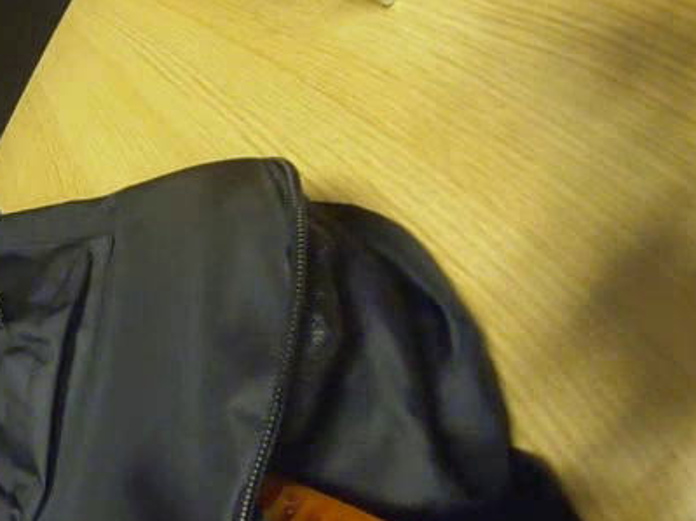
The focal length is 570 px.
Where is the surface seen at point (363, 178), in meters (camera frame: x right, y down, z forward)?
(0.008, -0.039, 0.242)

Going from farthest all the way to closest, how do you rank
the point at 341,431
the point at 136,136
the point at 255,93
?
the point at 136,136 → the point at 255,93 → the point at 341,431

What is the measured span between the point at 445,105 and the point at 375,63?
0.05 metres

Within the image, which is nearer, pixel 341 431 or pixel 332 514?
pixel 332 514

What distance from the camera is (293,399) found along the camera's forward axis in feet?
0.50

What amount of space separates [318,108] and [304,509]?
0.680 ft

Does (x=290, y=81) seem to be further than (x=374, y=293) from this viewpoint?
Yes

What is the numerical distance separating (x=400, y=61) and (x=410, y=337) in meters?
0.14

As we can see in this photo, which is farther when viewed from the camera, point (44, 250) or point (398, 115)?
point (44, 250)

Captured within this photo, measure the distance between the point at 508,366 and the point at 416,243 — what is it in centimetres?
5.9

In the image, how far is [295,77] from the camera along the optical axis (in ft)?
0.93

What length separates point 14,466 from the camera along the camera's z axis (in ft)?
0.85

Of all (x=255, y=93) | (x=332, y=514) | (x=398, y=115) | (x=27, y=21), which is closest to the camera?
(x=332, y=514)

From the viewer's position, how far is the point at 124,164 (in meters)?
0.37

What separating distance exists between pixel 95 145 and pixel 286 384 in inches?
13.57

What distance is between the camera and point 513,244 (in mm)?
198

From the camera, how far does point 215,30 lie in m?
0.34

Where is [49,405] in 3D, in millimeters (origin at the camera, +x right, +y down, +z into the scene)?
(-154, 92, 260)

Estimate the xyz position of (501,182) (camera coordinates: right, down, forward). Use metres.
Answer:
(0.061, -0.031, 0.206)

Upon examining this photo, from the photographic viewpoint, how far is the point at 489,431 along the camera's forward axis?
6.31 inches

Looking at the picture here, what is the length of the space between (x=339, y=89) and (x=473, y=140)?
0.266 feet

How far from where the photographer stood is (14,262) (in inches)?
13.22

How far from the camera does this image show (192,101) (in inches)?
13.15
